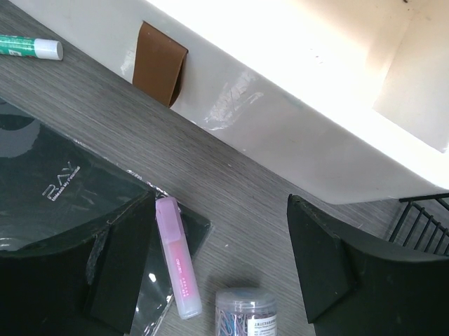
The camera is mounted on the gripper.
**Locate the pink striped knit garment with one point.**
not found

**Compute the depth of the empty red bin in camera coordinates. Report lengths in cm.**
no empty red bin visible

